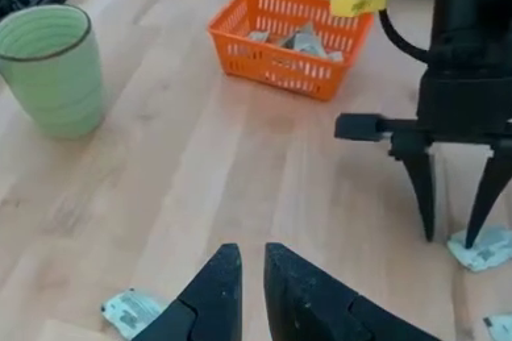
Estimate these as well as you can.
1. Is the green cup too wide relative to a 0.2 meters gripper opening? (yes/no)
no
2. Which 3D move takes the green cup at <42, 41> to the orange bin at <267, 8>, stated as camera left/right, up/down and forward/back distances?
right by 0.22 meters, up by 0.07 meters and forward by 0.11 meters
